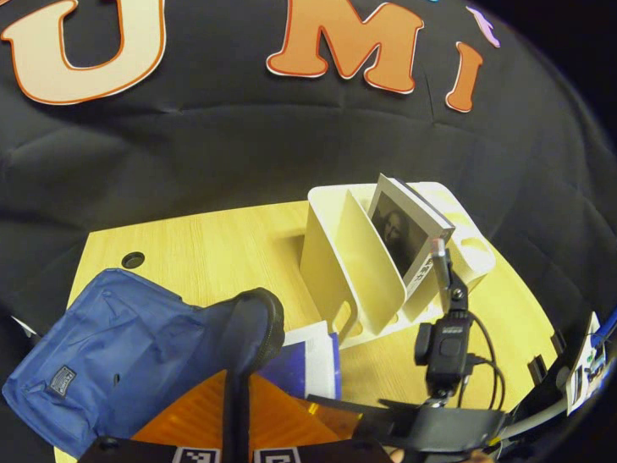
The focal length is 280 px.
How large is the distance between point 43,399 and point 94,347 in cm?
12.1

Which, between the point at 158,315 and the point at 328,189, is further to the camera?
the point at 328,189

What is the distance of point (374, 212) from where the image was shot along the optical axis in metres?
0.489

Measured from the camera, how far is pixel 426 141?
70.9 cm

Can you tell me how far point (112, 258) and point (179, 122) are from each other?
0.380m

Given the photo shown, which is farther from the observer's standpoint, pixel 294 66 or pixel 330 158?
pixel 330 158

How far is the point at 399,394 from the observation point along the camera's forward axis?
37.4 cm

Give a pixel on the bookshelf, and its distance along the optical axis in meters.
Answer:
[358,267], 0.488 meters

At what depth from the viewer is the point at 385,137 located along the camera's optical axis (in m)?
0.645

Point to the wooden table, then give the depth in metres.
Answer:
[212, 248], 0.570 metres

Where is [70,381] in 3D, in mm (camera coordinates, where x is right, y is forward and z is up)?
(-284, 188, -213)

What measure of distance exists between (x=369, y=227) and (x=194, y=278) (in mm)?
355

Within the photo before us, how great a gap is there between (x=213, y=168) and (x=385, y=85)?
450 mm

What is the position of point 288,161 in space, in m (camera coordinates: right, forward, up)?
(-0.039, 0.609, 0.184)

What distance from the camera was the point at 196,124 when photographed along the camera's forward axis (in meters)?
0.449

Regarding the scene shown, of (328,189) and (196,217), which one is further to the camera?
(196,217)

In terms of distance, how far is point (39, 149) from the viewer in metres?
0.304

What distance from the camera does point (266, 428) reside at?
74mm

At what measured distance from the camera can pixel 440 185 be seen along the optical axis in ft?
1.915
